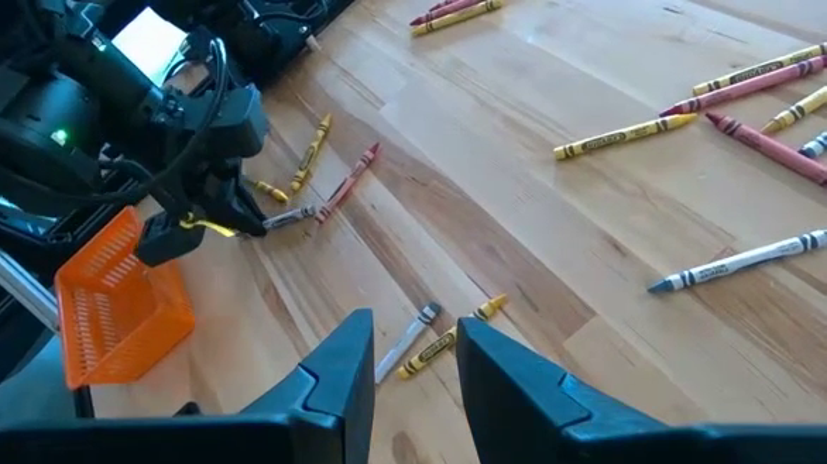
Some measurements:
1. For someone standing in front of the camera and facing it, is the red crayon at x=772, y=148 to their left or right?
Left.
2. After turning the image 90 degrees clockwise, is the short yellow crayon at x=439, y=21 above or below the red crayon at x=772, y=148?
Above.
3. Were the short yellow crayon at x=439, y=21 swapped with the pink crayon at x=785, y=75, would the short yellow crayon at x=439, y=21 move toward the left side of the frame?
No.
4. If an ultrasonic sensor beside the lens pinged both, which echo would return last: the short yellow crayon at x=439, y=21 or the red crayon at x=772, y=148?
The short yellow crayon.
